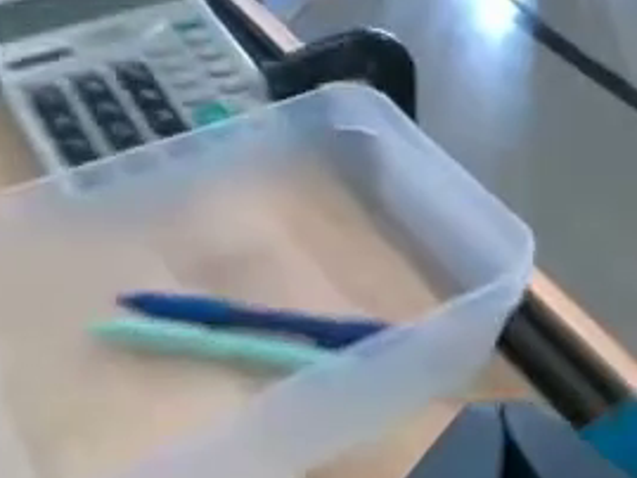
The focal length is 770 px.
Query: Now find how far the point at (x=631, y=259) is from the point at (x=396, y=86). [cm]
Result: 128.4
Query: Out of the point at (x=119, y=377) and the point at (x=631, y=259), which one is the farther away?
Result: point at (x=631, y=259)
Query: Okay, the point at (x=396, y=86) versus the point at (x=427, y=188): which one's closer to the camera?
Result: point at (x=427, y=188)
Query: Roughly how far is the point at (x=282, y=114) from the point at (x=129, y=443) in the actual scene? [cm]
Result: 14.5
